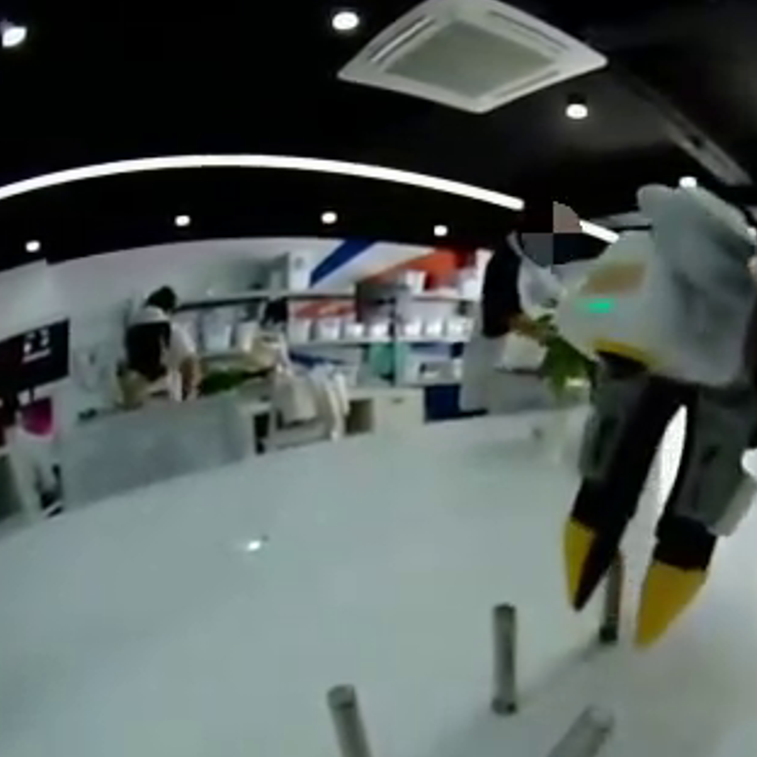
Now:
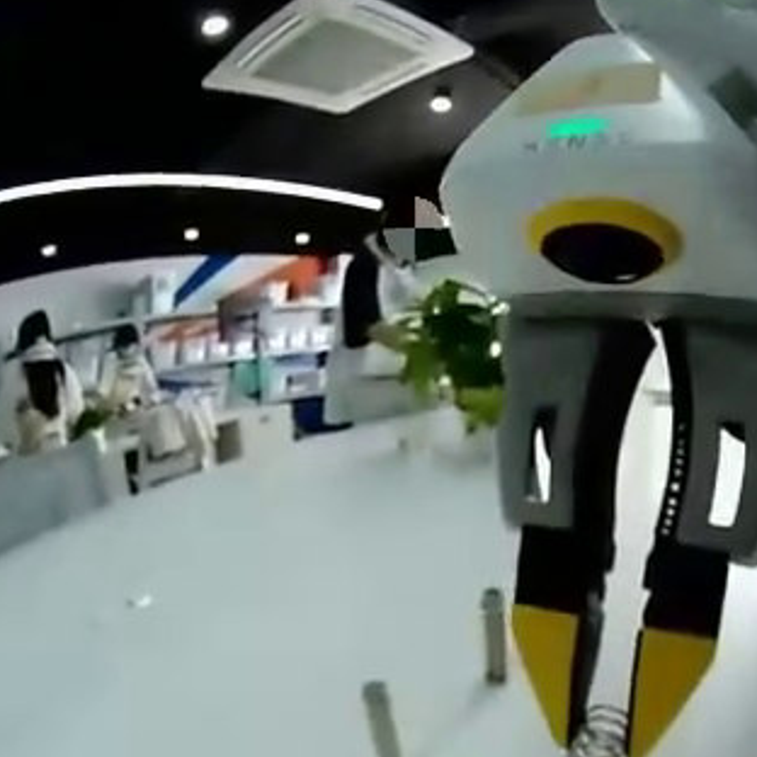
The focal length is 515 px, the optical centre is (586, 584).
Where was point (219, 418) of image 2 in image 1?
[352, 394]
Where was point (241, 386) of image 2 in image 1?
[374, 367]
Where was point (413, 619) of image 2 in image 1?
[537, 582]
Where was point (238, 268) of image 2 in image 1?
[376, 254]
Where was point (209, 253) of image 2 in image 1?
[347, 237]
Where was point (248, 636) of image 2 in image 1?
[380, 578]
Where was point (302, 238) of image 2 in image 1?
[440, 231]
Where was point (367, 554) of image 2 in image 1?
[498, 525]
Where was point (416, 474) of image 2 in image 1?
[547, 462]
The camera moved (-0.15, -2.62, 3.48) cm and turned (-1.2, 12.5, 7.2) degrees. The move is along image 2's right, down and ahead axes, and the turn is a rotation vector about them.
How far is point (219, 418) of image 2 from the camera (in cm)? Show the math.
Match in image 1: (352, 394)
Lens distortion: too large to triangulate
Estimated depth ≈ 228.5 cm
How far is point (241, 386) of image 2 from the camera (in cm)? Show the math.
Match in image 1: (374, 367)
Lens distortion: too large to triangulate
Estimated depth ≈ 339.3 cm
